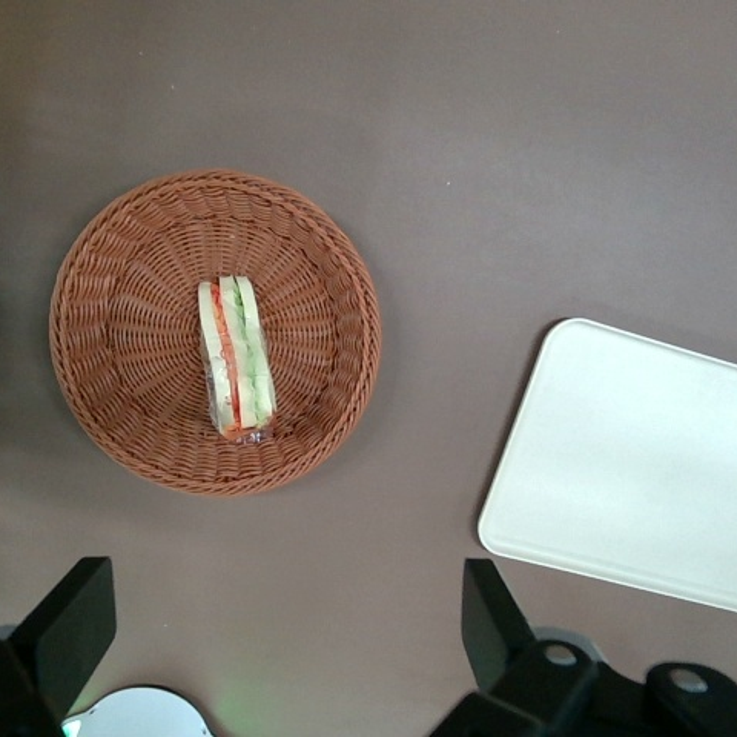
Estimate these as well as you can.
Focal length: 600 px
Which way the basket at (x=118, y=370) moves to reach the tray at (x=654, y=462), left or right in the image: right.
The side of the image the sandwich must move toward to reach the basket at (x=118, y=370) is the left.
